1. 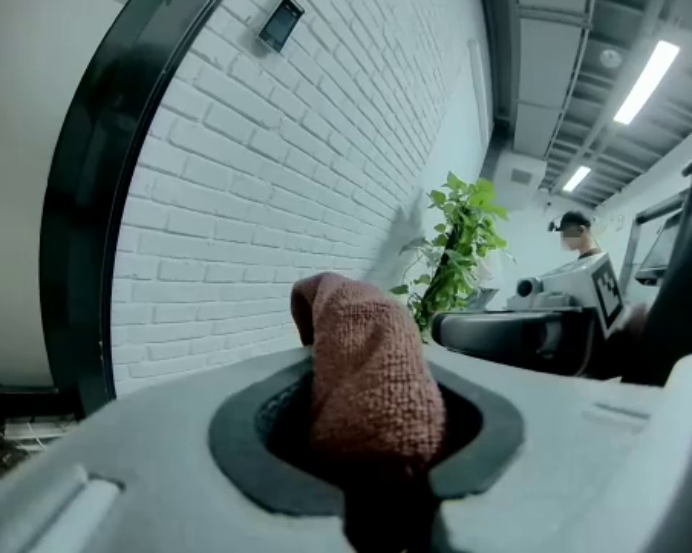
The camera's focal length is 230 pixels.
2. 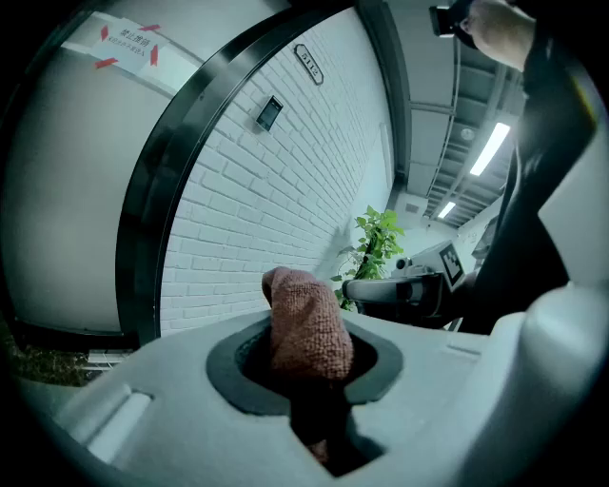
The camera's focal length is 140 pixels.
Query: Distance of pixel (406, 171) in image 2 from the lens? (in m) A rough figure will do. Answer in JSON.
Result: {"estimate_m": 2.8}
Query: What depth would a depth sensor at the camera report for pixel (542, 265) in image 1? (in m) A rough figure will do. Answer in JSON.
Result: {"estimate_m": 3.6}
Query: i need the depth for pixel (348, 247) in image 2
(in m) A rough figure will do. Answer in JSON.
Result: {"estimate_m": 1.3}
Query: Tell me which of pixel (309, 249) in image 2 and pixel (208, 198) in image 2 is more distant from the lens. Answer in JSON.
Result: {"estimate": "pixel (309, 249) in image 2"}
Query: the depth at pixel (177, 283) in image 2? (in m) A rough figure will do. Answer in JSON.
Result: {"estimate_m": 0.4}
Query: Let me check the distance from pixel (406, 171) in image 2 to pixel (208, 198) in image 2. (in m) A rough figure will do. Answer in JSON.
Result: {"estimate_m": 3.9}
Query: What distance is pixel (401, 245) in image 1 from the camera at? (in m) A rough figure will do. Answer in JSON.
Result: {"estimate_m": 1.6}
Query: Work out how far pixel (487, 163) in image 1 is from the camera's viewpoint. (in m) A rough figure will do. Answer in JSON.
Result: {"estimate_m": 2.9}
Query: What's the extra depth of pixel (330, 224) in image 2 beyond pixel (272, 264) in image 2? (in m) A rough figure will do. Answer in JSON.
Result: {"estimate_m": 0.4}
